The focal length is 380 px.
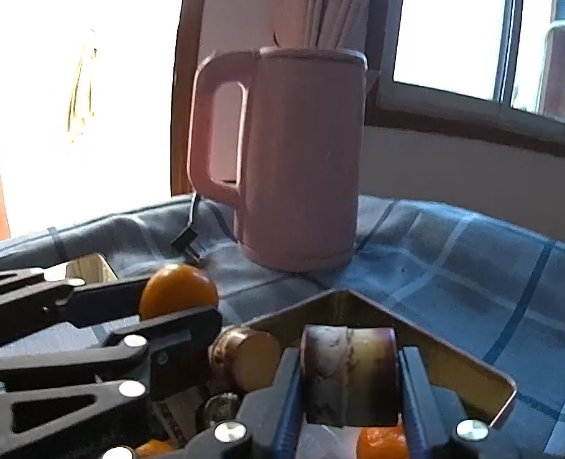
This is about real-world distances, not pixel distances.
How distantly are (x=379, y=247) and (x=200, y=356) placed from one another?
0.286 m

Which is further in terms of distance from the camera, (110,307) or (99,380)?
(110,307)

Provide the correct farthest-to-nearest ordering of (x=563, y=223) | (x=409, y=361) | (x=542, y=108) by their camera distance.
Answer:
(x=563, y=223), (x=542, y=108), (x=409, y=361)

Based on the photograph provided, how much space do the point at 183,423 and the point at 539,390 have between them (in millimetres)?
255

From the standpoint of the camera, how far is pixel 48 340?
270 mm

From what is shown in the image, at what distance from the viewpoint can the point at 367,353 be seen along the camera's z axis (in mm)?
106

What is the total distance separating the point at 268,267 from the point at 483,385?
0.252m

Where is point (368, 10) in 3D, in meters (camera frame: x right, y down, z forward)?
(0.231, -0.671, 0.996)

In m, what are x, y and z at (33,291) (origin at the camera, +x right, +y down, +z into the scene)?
(-0.110, 0.024, 0.139)

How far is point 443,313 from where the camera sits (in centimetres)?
32.1

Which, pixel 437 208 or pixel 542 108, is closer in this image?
pixel 437 208

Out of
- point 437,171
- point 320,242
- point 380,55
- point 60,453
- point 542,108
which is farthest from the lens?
point 542,108

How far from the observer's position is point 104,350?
0.358 ft

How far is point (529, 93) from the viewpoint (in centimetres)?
131.4

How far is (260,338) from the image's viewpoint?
0.199 meters

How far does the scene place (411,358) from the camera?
0.336 feet

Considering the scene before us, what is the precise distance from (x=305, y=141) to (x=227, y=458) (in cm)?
32.6

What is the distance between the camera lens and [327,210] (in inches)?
15.32

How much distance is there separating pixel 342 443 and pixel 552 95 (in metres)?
1.804

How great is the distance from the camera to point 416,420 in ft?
0.246

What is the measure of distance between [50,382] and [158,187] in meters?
1.149

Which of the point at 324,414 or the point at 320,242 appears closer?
the point at 324,414

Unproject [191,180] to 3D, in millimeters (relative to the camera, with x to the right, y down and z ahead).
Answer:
(-100, -54, 406)
